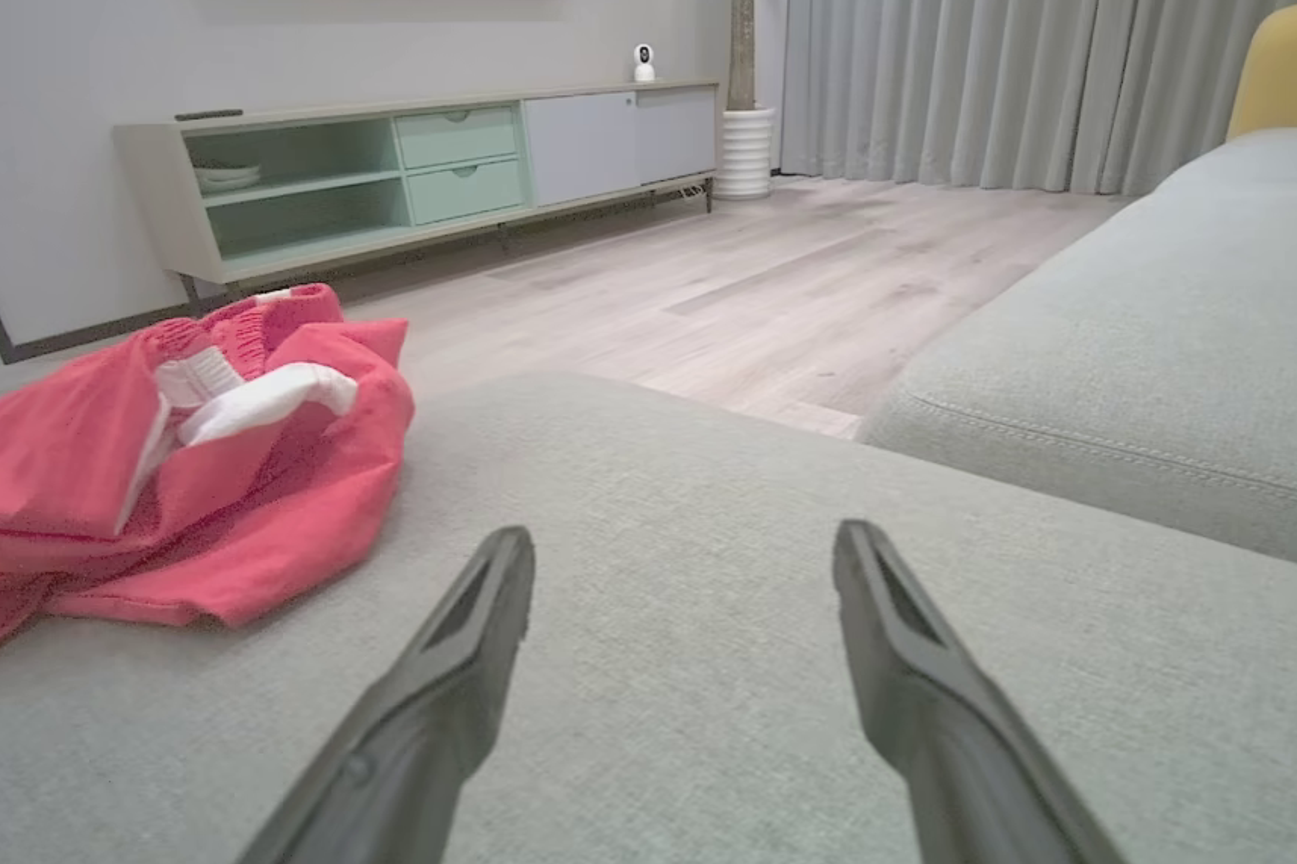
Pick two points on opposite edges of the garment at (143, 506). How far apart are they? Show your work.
Real span ≈ 11.0 cm
Opposite edges: (121, 343), (159, 622)
Span in the image = sqrt((159 - 121)^2 + (622 - 343)^2) = 282 px
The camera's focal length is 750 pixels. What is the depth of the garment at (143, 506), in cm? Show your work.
Depth = focal length * real span / span in the image = 750 * 11.0 / 282 = 29.3 cm
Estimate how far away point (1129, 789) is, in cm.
18.9
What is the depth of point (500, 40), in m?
2.564
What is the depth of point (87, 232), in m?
1.876
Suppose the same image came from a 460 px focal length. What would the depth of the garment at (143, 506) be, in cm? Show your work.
Depth = focal length * real span / span in the image = 460 * 11.0 / 282 = 17.9 cm
